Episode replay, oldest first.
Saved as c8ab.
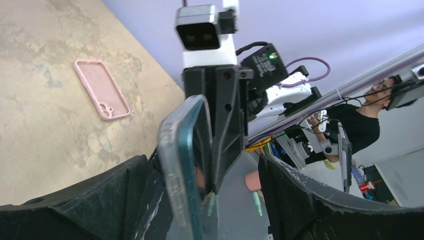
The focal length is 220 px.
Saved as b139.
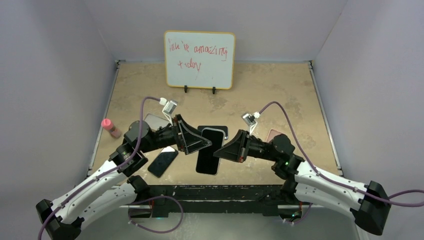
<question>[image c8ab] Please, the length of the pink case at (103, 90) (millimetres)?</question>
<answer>156 mm.</answer>
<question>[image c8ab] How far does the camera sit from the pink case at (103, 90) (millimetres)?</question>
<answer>497 mm.</answer>
